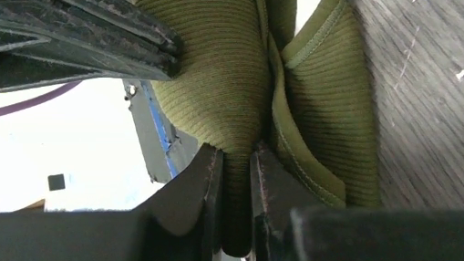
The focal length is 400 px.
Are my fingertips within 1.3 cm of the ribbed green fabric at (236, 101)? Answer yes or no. No
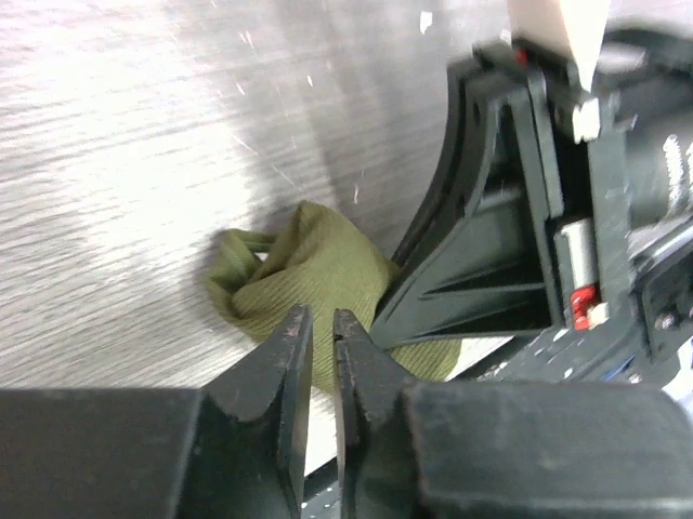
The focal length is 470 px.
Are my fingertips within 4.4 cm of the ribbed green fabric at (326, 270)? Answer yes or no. Yes
